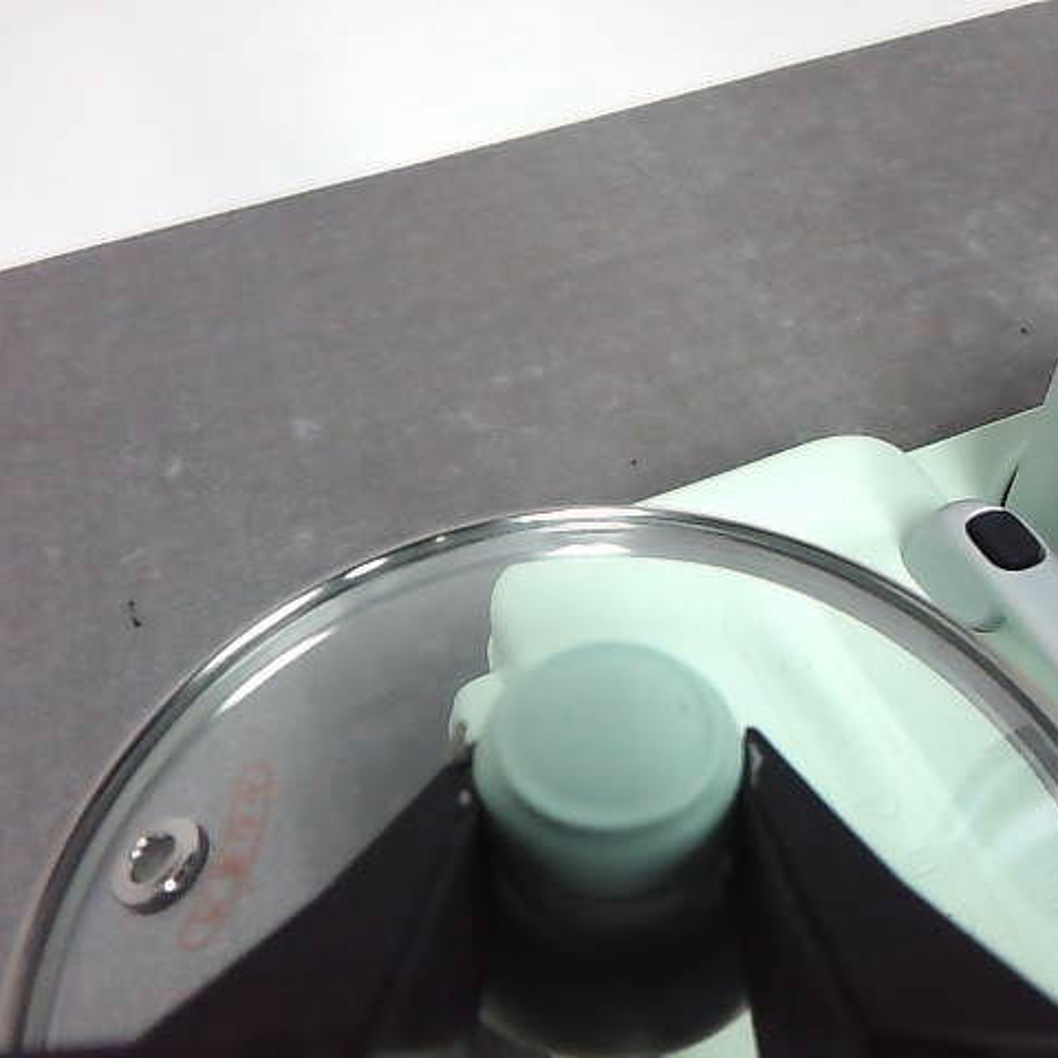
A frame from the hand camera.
(1) To drag the mint-green knob away from the lid, should I pull it leftward in the picture?
Options: yes | no
Solution: no
(2) Where should a robot be, right or left of the lid, to pull it away from the side edge of the picture it's nearest?
Options: left | right
Solution: right
